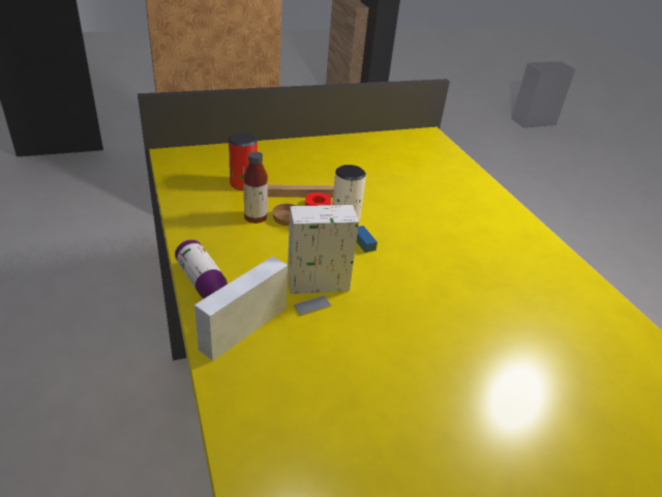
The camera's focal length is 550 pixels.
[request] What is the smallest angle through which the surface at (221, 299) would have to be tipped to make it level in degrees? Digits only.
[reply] 1
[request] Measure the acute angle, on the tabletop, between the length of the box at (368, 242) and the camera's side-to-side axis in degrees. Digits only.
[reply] 65
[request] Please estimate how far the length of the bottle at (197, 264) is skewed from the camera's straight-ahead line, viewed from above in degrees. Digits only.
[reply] 36
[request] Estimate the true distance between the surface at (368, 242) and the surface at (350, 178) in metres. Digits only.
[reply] 0.140
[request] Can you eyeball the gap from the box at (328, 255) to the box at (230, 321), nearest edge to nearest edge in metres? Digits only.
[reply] 0.034
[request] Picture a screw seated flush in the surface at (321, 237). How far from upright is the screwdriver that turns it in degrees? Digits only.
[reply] 90
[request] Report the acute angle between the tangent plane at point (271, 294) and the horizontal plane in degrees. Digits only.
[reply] 90
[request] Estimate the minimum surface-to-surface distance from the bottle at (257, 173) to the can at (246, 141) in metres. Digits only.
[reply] 0.085
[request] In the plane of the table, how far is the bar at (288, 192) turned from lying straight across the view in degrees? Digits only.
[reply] 7
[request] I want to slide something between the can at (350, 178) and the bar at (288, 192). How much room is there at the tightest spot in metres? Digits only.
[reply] 0.056
